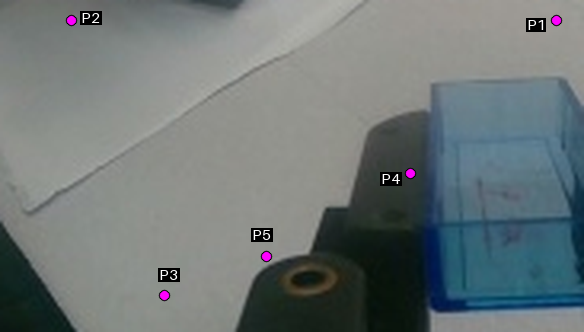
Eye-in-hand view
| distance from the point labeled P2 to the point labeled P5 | 14.7 cm. |
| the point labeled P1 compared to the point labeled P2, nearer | The point labeled P1. |
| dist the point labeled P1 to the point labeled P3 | 16.6 cm. |
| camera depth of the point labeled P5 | 22.1 cm. |
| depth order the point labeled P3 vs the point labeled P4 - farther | The point labeled P3. |
